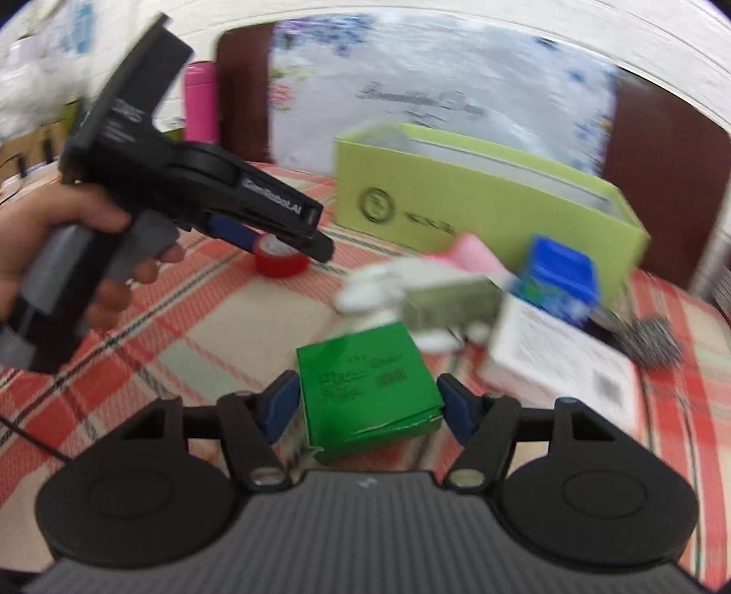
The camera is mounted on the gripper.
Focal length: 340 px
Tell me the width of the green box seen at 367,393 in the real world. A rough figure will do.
roughly 5 cm

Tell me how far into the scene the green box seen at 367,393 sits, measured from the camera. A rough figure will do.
roughly 12 cm

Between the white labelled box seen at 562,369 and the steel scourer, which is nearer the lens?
the white labelled box

